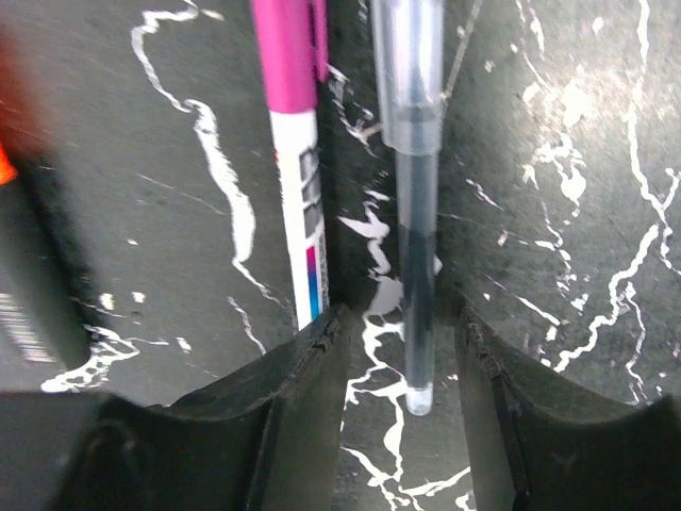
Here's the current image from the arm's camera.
**Question:** If I put my fingers on the right side of the pink-capped pen located at (288, 20), from the camera's view, are they between the pink-capped pen located at (288, 20) and the orange-capped black marker located at (13, 272)?
(A) yes (B) no
**Answer:** B

**Question:** Approaching the pink-capped pen located at (288, 20) to sweep it apart from the orange-capped black marker located at (13, 272): come at it from the left or right, in camera terms?
(A) right (B) left
**Answer:** B

